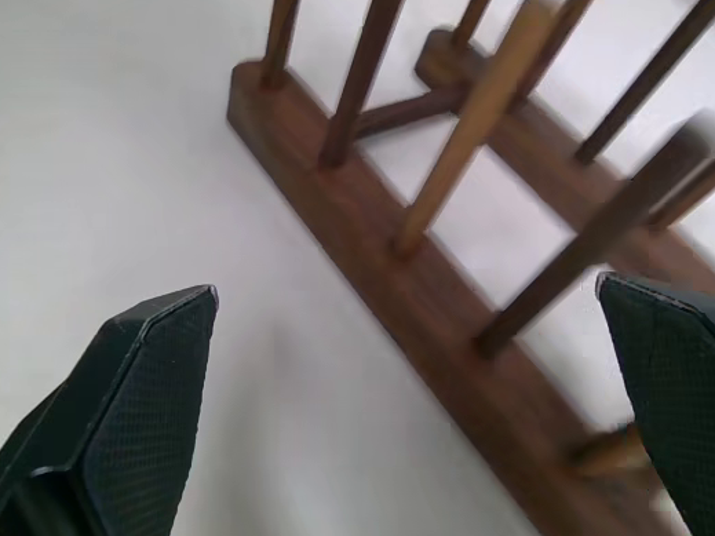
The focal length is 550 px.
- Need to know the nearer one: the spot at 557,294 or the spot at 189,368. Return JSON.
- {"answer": "spot at 189,368"}
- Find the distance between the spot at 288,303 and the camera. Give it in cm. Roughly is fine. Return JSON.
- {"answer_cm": 16}
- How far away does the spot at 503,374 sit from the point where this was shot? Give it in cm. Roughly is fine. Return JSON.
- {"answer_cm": 15}
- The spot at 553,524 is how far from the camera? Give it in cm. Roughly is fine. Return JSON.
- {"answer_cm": 14}
